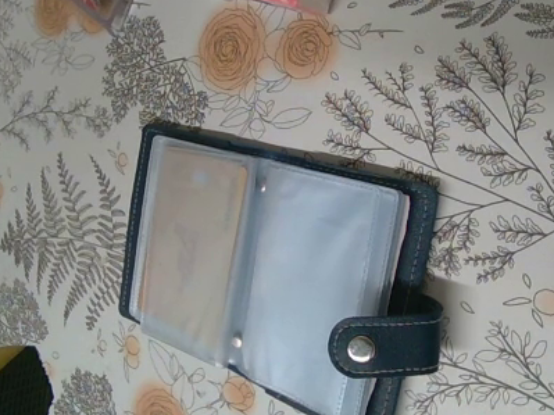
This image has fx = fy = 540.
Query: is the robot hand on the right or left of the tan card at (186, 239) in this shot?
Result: right
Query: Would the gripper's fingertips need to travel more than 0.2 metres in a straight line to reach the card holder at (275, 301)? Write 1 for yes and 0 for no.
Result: 0
